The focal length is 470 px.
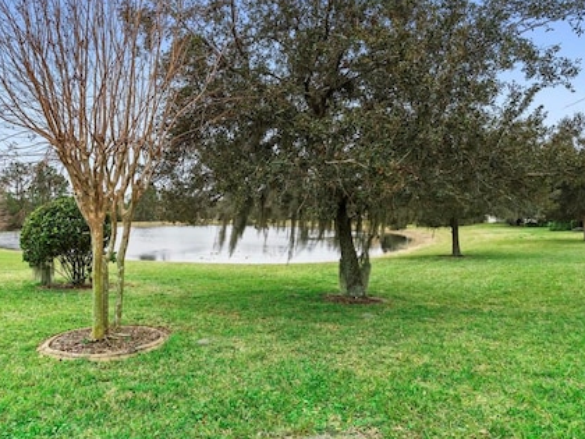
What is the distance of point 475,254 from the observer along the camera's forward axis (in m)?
18.4

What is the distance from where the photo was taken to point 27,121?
4207 millimetres

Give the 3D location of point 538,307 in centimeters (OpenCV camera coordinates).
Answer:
(361, 130, 722)

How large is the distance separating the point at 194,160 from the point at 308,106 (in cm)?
176

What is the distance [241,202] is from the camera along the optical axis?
6229mm

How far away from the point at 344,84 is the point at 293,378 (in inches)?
161

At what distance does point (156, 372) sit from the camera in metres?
3.78

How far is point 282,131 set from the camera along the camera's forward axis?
6074 mm

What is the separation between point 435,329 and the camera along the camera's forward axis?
5664mm

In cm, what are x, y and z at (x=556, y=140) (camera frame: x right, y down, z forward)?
(352, -106, 661)

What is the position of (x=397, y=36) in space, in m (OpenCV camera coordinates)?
(1.17, -2.05, 5.40)

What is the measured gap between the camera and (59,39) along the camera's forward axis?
4.11m

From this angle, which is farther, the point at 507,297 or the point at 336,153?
the point at 507,297

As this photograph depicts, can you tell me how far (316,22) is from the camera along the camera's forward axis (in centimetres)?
614

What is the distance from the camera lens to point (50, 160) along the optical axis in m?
5.00

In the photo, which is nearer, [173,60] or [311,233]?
[173,60]

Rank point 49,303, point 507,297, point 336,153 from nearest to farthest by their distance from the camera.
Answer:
point 336,153 → point 49,303 → point 507,297

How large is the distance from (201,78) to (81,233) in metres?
3.47

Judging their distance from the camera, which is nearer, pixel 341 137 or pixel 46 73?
pixel 46 73

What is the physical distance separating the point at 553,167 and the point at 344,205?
2.68 meters

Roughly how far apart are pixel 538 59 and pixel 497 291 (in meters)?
4.31

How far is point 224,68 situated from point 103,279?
315 cm

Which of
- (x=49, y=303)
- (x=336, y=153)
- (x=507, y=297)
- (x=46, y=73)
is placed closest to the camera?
(x=46, y=73)
